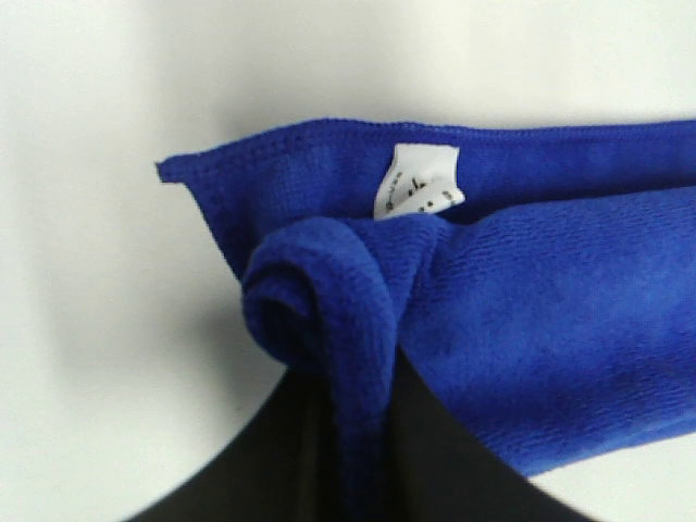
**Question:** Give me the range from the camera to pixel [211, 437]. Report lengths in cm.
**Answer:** 16 centimeters.

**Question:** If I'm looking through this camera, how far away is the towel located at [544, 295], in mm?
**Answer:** 150 millimeters.

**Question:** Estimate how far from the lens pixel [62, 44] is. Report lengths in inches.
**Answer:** 6 inches.

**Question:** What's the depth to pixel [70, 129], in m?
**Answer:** 0.15 meters.

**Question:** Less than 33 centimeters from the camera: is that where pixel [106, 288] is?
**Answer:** Yes.

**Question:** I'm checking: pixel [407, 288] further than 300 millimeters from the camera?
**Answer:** No.

